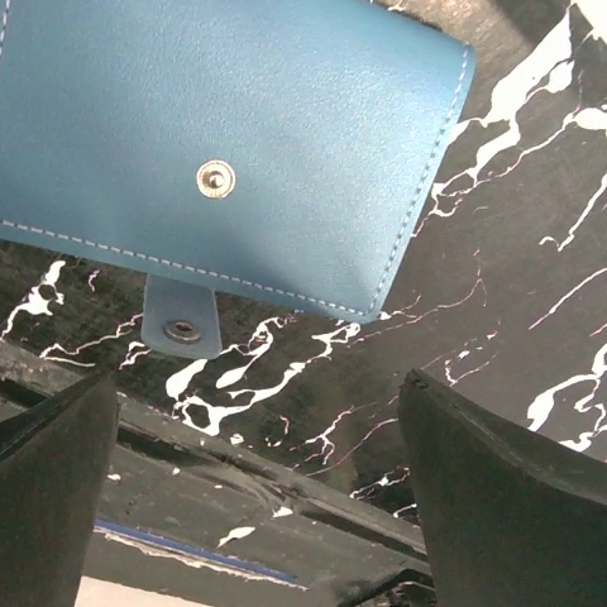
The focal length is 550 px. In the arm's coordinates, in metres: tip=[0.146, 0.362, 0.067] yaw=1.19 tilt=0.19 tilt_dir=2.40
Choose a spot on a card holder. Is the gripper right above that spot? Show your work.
Card holder: pixel (209, 135)
Where the gripper would land: (246, 270)
Error right in the picture: about -0.009 m
Error up in the picture: about 0.061 m
Picture right, in the arm's axes = (cos(yaw), sin(yaw)) = (cos(1.19), sin(1.19)) = (0.372, 0.928)
Picture up, in the arm's axes = (-sin(yaw), cos(yaw)) = (-0.928, 0.372)
Move = error right * picture right + error up * picture up = -0.009 * (0.372, 0.928) + 0.061 * (-0.928, 0.372) = (-0.060, 0.014) m
Goal = tip + move = (0.146, 0.362) + (-0.060, 0.014) = (0.086, 0.376) m
Distance to move = sqrt((-0.060)^2 + 0.014^2) = 0.062 m
Lined up (within 0.02 m)? 0.062 >= 0.02, so no
